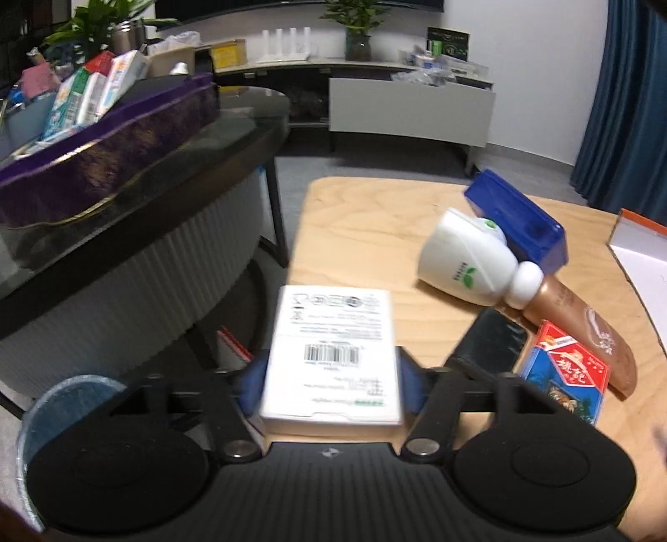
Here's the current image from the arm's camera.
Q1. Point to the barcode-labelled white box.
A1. 332,355

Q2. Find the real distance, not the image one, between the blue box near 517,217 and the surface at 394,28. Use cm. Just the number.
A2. 147.1

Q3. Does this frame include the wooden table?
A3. Yes.

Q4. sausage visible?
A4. No.

